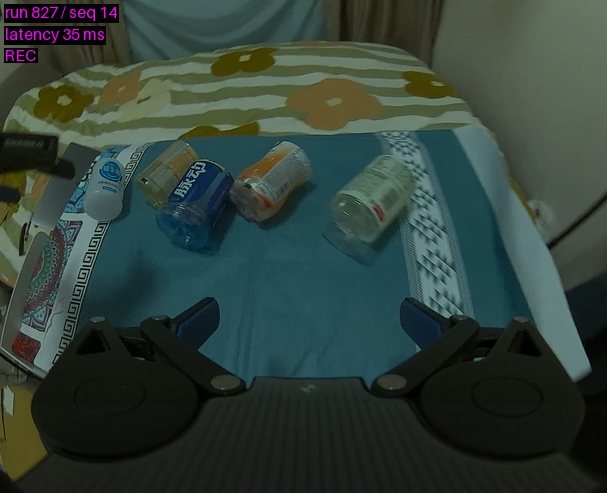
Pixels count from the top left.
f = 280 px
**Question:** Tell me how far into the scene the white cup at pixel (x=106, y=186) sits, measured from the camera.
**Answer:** approx. 30.6 centimeters

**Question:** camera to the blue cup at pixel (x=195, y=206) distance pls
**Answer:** approx. 27.6 centimeters

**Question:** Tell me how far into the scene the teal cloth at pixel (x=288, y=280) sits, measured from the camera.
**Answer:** approx. 29.0 centimeters

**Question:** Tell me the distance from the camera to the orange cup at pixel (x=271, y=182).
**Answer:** approx. 29.2 centimeters

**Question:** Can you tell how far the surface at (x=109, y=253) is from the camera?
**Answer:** approx. 31.1 centimeters

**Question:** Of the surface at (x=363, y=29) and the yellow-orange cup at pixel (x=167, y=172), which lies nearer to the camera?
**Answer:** the yellow-orange cup at pixel (x=167, y=172)

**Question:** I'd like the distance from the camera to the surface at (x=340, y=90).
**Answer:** approx. 83.2 centimeters

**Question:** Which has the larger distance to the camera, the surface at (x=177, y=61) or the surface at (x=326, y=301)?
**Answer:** the surface at (x=177, y=61)

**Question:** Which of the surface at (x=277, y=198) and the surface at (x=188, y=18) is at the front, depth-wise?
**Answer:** the surface at (x=277, y=198)

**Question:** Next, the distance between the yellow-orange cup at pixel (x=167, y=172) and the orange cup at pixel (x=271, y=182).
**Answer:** approx. 13.9 centimeters

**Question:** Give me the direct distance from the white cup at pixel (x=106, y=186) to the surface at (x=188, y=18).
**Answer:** approx. 143.2 centimeters

